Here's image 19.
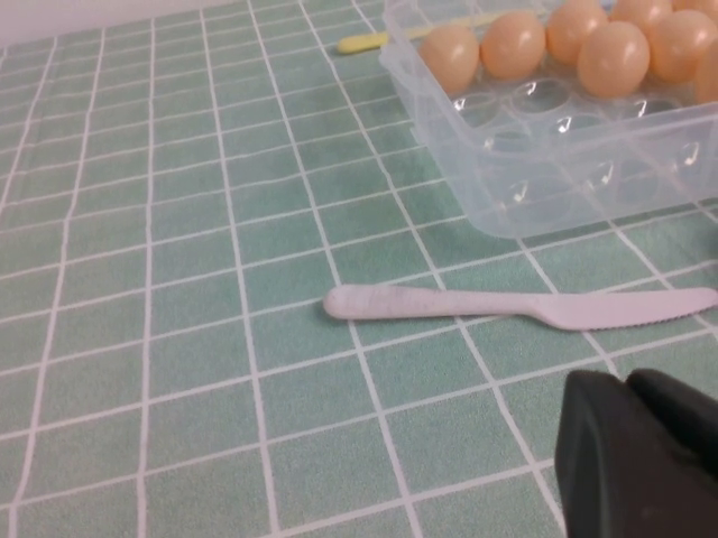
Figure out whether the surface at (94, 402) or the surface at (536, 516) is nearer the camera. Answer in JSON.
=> {"value": "surface at (536, 516)"}
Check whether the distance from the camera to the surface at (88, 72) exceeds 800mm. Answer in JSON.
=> {"value": false}
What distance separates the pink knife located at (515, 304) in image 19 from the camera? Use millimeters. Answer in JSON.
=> {"value_mm": 311}
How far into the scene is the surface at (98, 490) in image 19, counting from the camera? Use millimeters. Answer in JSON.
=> {"value_mm": 264}
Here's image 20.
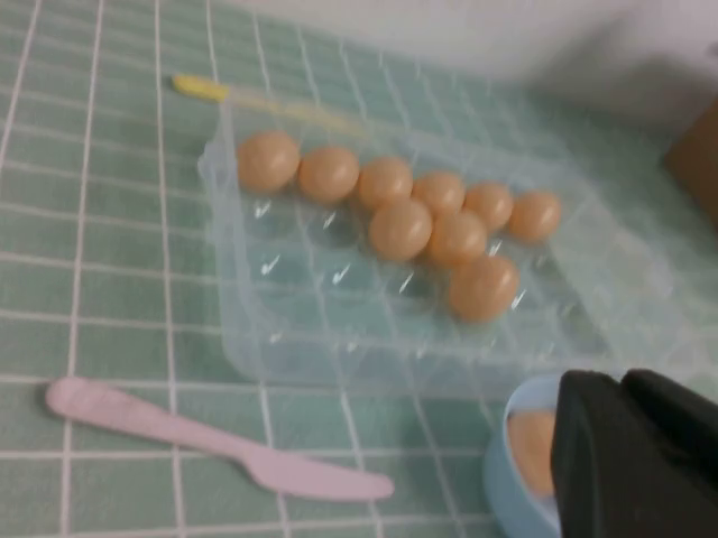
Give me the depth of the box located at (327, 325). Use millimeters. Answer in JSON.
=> {"value_mm": 422}
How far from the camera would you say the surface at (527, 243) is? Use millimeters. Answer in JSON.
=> {"value_mm": 574}
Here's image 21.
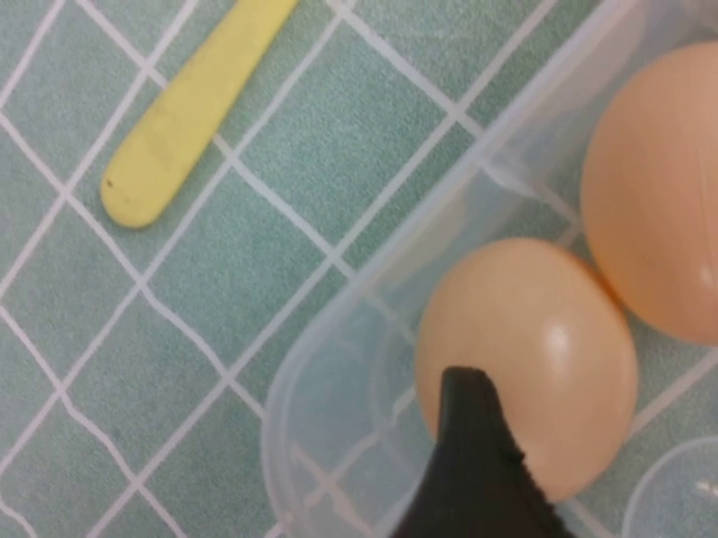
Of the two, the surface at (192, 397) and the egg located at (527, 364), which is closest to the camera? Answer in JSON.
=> {"value": "egg located at (527, 364)"}
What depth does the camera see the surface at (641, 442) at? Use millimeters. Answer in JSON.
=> {"value_mm": 155}
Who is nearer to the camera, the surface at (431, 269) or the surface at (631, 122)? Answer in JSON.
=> {"value": "surface at (631, 122)"}
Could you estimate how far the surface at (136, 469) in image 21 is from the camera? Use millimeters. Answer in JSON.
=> {"value_mm": 213}
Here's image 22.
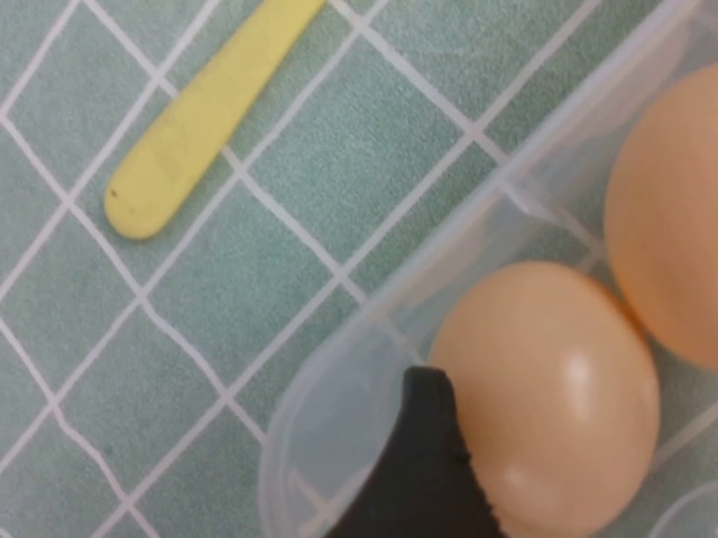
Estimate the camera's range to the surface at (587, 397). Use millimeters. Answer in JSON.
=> {"value_mm": 116}
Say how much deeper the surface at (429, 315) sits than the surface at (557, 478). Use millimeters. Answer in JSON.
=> {"value_mm": 54}
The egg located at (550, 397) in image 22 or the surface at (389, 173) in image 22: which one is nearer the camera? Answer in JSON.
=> {"value": "egg located at (550, 397) in image 22"}
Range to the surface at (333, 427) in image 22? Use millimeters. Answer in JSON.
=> {"value_mm": 177}
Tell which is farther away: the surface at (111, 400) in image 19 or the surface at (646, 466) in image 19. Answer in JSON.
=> {"value": "surface at (111, 400) in image 19"}
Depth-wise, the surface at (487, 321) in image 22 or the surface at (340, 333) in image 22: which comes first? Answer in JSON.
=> {"value": "surface at (487, 321) in image 22"}
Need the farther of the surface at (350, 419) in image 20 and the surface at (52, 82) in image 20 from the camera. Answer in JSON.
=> {"value": "surface at (52, 82) in image 20"}
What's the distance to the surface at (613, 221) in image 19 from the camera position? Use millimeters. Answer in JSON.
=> {"value_mm": 360}
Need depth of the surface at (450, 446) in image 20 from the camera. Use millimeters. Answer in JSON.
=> {"value_mm": 392}
